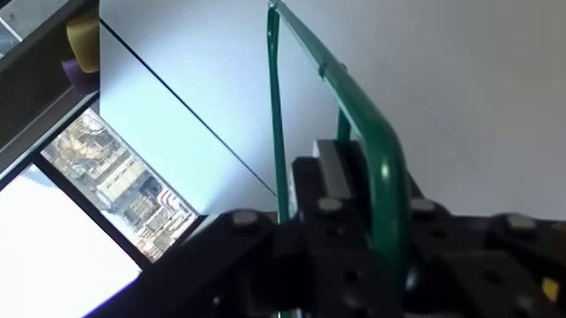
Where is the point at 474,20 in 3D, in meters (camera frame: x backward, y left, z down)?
(-0.578, -0.184, -0.135)

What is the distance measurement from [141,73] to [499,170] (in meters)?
1.15

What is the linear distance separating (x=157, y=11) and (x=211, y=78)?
0.625 ft

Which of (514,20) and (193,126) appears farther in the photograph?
(193,126)

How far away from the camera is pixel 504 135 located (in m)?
0.69

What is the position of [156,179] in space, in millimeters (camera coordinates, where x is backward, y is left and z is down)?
(-3500, 767, 123)

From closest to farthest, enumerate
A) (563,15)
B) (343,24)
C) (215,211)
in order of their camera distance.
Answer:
(563,15)
(343,24)
(215,211)

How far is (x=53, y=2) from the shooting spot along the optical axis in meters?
3.36

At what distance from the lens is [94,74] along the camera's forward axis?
2.25 metres

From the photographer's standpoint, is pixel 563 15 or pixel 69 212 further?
pixel 69 212

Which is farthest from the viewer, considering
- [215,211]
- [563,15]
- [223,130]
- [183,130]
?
[215,211]

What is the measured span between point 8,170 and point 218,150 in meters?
1.84

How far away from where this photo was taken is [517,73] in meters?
0.60

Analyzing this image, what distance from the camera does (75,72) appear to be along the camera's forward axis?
2.35 meters

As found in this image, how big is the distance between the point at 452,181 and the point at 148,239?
2.86m

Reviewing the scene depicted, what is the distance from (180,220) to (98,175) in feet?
1.84

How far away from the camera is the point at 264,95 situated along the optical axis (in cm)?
112.0

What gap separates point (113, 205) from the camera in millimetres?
3418

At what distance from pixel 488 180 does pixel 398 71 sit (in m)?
0.19

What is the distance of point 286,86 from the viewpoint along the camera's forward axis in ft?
3.30

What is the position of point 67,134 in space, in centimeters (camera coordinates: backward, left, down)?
(-330.5, 125.4, -14.3)

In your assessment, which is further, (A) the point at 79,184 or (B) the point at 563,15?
(A) the point at 79,184

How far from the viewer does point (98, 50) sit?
1.86m
